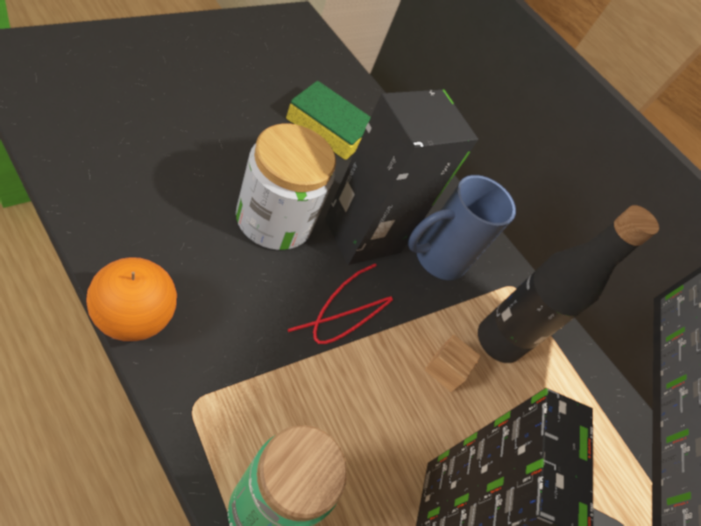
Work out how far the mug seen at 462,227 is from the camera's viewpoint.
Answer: 23.8 inches
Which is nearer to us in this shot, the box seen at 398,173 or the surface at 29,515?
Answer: the box seen at 398,173
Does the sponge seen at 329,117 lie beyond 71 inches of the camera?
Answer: no
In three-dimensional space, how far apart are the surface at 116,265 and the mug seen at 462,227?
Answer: 13.7 inches
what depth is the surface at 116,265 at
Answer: 18.9 inches
